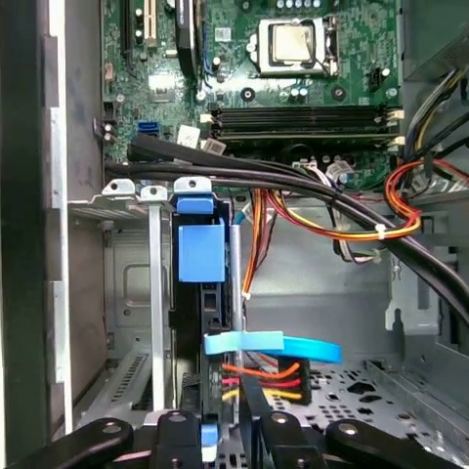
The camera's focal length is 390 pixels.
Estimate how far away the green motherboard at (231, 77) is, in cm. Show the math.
Real size ≈ 24.3 cm
Endpoints: (104, 80), (398, 75)
Size in the image = sqrt((398 - 104)^2 + (80 - 75)^2) = 294 px
Distance from the camera = focal length * real size / size in the image = 390 * 24.3 / 294 = 32.2 cm
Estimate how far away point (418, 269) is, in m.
0.227
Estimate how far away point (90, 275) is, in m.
0.287
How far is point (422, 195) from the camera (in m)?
0.281
